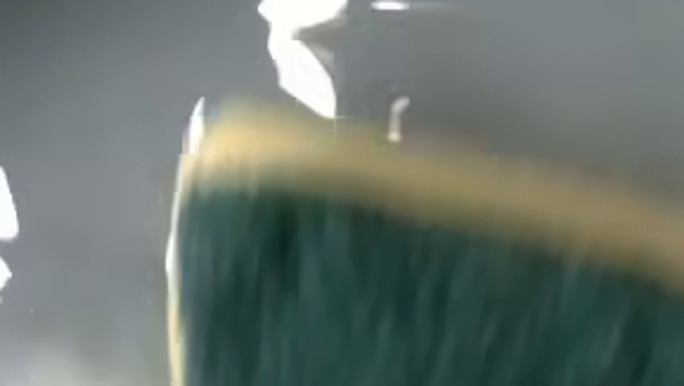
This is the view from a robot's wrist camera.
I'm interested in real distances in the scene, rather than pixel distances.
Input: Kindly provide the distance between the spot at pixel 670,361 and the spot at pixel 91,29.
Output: 7.4 cm.
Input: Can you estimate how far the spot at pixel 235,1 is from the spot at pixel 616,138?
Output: 4.5 cm.
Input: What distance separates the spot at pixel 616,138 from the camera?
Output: 8.8 cm.
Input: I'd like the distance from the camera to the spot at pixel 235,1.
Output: 8.9 cm.
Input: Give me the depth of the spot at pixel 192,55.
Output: 9.0 cm.
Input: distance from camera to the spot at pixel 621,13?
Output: 8.6 cm.
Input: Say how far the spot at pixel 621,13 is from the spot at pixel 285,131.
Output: 4.0 cm.
